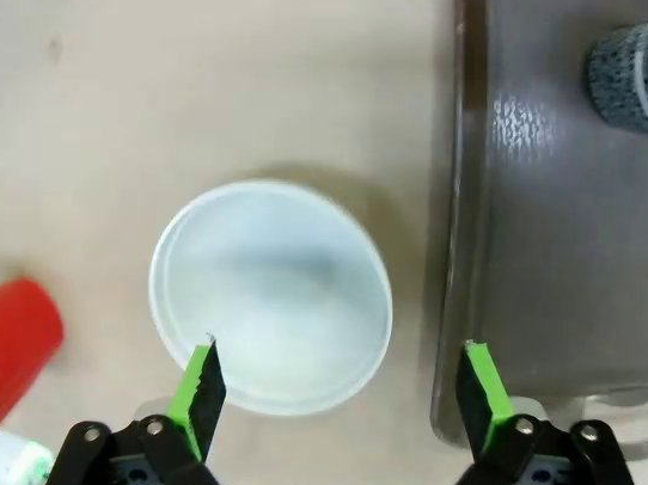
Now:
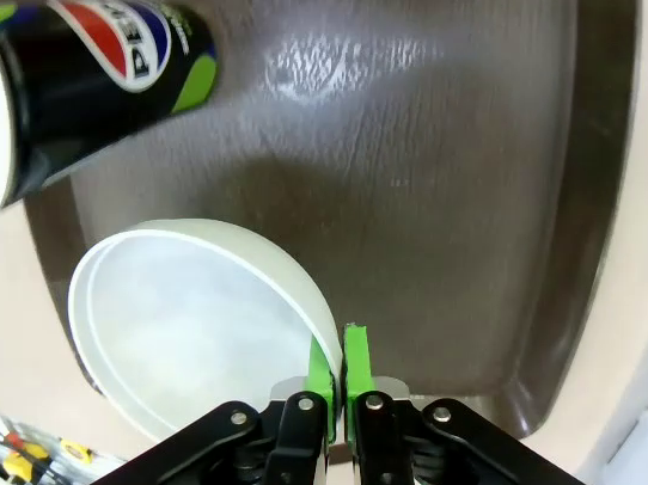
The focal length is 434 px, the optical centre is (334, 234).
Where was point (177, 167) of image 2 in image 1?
[612, 179]
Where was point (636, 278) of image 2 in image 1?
out of view
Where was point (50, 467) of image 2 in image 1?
out of view
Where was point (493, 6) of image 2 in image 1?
out of view
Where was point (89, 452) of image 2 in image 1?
out of view
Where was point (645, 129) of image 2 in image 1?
out of view
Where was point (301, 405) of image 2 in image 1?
on the gripper
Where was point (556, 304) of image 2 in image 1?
out of view
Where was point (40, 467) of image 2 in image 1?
out of view
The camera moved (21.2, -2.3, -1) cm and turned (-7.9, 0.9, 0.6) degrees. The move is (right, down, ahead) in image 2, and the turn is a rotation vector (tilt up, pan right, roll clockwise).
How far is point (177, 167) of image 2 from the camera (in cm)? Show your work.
In image 1: (612, 179)
Lens distortion: too large to triangulate
Estimated depth ≈ 19.5 cm
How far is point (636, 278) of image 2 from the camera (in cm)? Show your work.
In image 1: out of view, so can't triangulate
Estimated depth ≈ 19.5 cm
